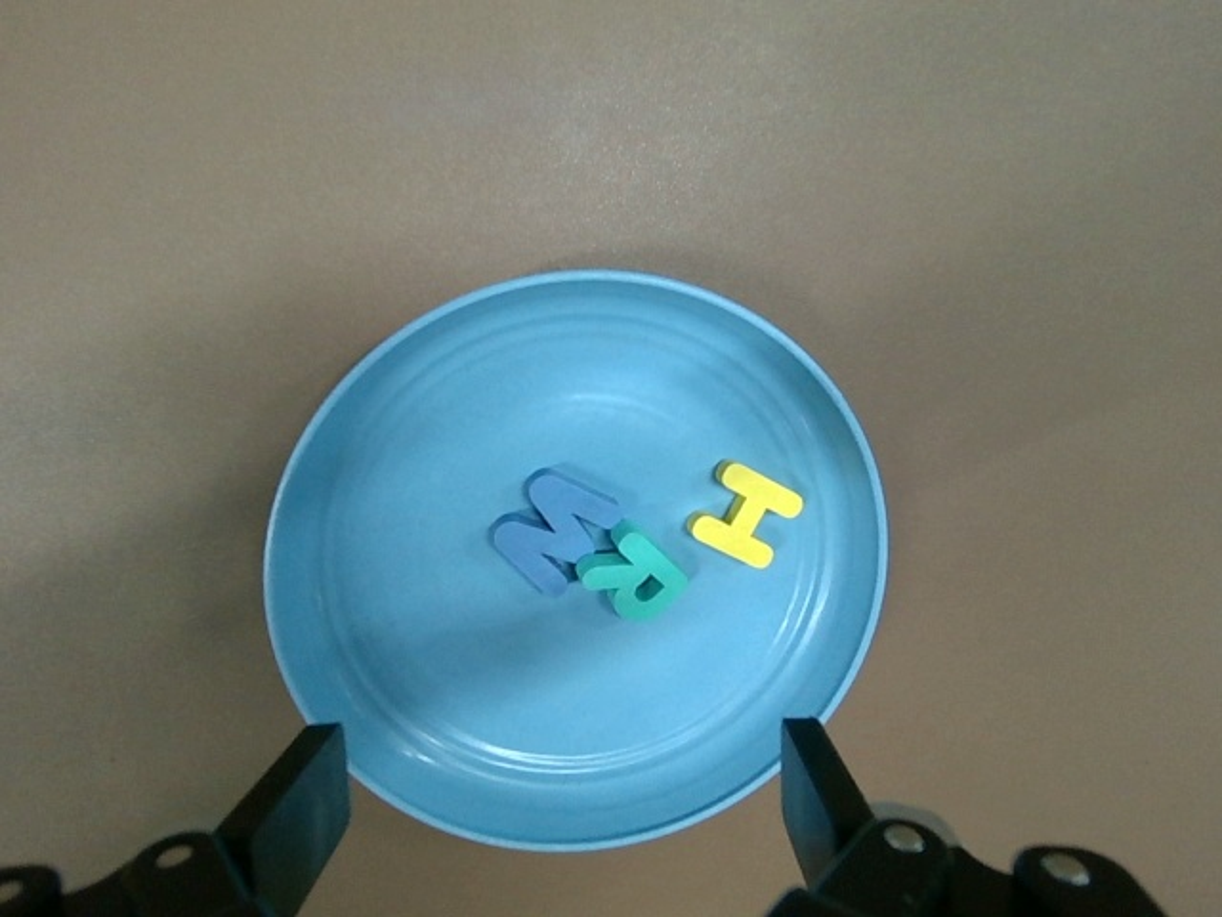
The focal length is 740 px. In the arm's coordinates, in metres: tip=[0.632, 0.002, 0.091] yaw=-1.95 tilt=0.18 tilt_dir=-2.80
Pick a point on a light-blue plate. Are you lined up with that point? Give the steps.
Light-blue plate: at (575, 575)
Going straight down, the gripper lands at: (549, 578)
Gap right in the picture ≈ 0.010 m
Gap up in the picture ≈ -0.003 m
Picture right, in the arm's axes = (cos(yaw), sin(yaw)) = (cos(-1.95), sin(-1.95)) = (-0.370, -0.929)
Picture up, in the arm's axes = (-sin(yaw), cos(yaw)) = (0.929, -0.370)
Move = gap right × picture right + gap up × picture up = 0.010 × (-0.370, -0.929) + (-0.003) × (0.929, -0.370) = (-0.006, -0.008) m
New position = tip + move = (0.632, 0.002) + (-0.006, -0.008) = (0.626, -0.006) m
Length of the move = √((-0.006)² + (-0.008)²) = 0.010 m
Lined up (within 0.02 m)? 0.010 < 0.02, so yes
